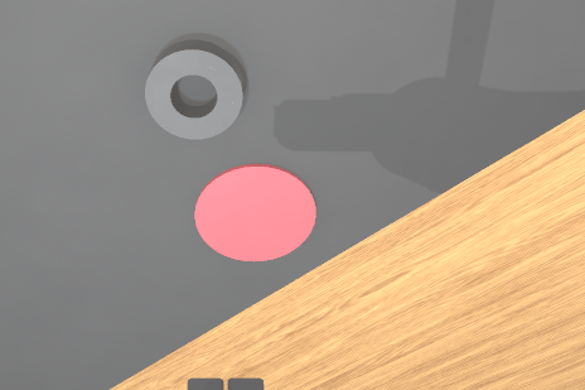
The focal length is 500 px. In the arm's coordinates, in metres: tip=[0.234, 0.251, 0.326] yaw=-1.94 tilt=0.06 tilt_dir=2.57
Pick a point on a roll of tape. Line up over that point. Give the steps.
Roll of tape: at (182, 112)
Going straight down, the gripper lands at: (228, 40)
Offset right in the picture ≈ -0.032 m
Offset up in the picture ≈ -0.045 m
Picture right, in the arm's axes = (cos(yaw), sin(yaw)) = (cos(-1.94), sin(-1.94)) = (-0.361, -0.933)
Picture up, in the arm's axes = (-sin(yaw), cos(yaw)) = (0.933, -0.361)
Move = offset right * picture right + offset up * picture up = -0.032 * (-0.361, -0.933) + (-0.045) * (0.933, -0.361) = (-0.030, 0.046) m
Target = tip + move = (0.234, 0.251) + (-0.030, 0.046) = (0.204, 0.297) m
Distance to move = sqrt((-0.030)^2 + 0.046^2) = 0.055 m
Lined up before moving (within 0.02 m)? 0.055 >= 0.02, so no
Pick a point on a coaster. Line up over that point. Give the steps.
Coaster: at (255, 212)
Going straight down, the gripper lands at: (228, 40)
Offset right in the picture ≈ 0.022 m
Offset up in the picture ≈ -0.143 m
Picture right, in the arm's axes = (cos(yaw), sin(yaw)) = (cos(-1.94), sin(-1.94)) = (-0.361, -0.933)
Picture up, in the arm's axes = (-sin(yaw), cos(yaw)) = (0.933, -0.361)
Move = offset right * picture right + offset up * picture up = 0.022 * (-0.361, -0.933) + (-0.143) * (0.933, -0.361) = (-0.141, 0.031) m
Target = tip + move = (0.234, 0.251) + (-0.141, 0.031) = (0.093, 0.282) m
Distance to move = sqrt((-0.141)^2 + 0.031^2) = 0.144 m
Lined up before moving (within 0.02 m)? 0.144 >= 0.02, so no
